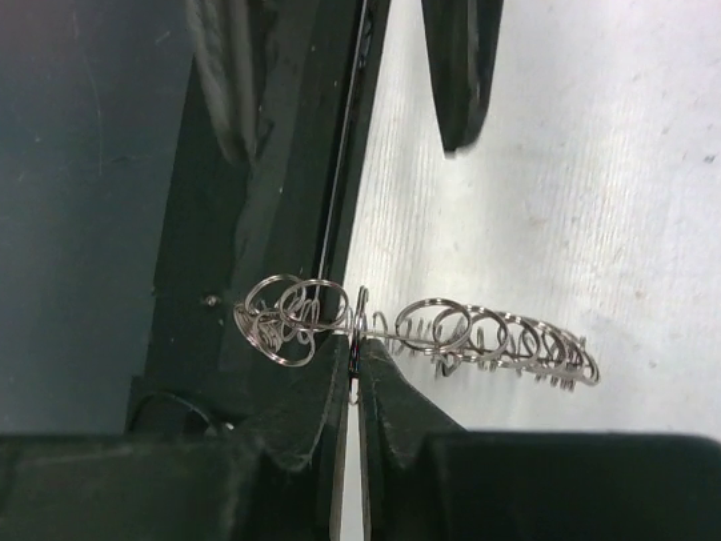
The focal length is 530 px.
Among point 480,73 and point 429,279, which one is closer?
point 480,73

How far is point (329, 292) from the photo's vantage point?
38.0 cm

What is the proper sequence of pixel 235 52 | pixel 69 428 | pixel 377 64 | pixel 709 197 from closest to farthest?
pixel 235 52 < pixel 709 197 < pixel 377 64 < pixel 69 428

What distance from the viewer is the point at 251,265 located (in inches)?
15.74

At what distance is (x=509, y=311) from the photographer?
1.132ft

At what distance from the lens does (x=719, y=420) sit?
12.03 inches

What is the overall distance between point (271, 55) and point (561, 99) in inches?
8.63

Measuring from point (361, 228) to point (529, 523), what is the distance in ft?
1.159

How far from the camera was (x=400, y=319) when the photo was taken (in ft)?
1.177

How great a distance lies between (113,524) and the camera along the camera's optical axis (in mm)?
30

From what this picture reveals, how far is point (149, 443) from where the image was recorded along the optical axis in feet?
0.109

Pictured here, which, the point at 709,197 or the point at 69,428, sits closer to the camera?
the point at 709,197

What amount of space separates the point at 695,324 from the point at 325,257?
244 millimetres

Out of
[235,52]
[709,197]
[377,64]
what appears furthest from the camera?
[377,64]

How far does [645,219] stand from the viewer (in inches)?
12.91

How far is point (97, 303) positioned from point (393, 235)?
0.842 feet

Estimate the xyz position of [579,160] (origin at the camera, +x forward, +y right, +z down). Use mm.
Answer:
(343, 143, -72)

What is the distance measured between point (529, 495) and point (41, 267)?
1.689ft

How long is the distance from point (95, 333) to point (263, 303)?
0.525ft

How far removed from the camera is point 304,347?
1.258 feet

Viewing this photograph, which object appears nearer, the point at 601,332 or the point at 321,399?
the point at 321,399

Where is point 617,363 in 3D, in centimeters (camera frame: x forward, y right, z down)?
(32.4, 16.1, 5.8)

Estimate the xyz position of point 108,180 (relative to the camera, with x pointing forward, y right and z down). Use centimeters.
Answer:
(44.5, -21.3, -7.6)
